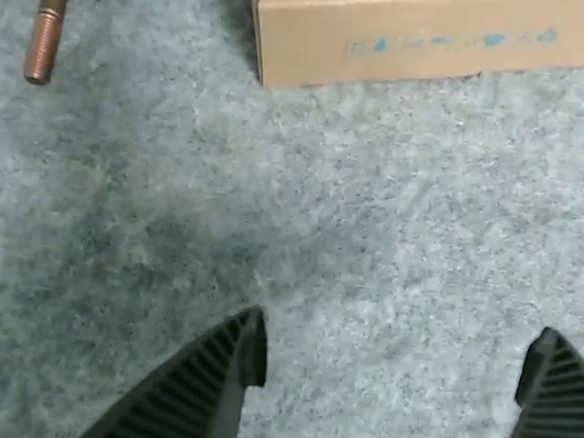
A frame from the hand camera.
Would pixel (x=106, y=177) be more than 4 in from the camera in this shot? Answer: Yes.
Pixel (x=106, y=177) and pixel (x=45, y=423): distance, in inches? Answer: 3.5 in.
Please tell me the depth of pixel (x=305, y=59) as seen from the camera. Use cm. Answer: 19.1 cm.
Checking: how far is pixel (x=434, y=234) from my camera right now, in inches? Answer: 7.6 in.
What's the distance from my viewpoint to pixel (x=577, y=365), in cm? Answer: 10.0 cm.
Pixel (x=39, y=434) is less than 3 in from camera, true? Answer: No.
